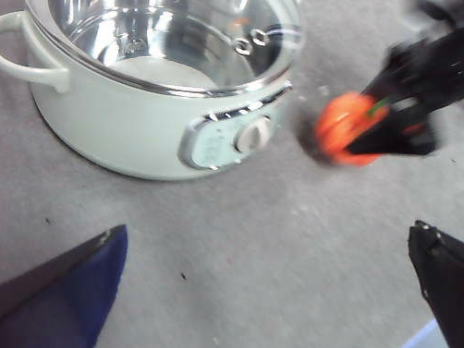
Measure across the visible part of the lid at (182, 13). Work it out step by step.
True size ≈ 23.5 cm
Endpoints: (31, 13), (299, 13)
Size in pixels = 299 - 31 = 268 px
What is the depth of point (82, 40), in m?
0.42
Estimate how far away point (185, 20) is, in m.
0.46
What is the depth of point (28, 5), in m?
0.31
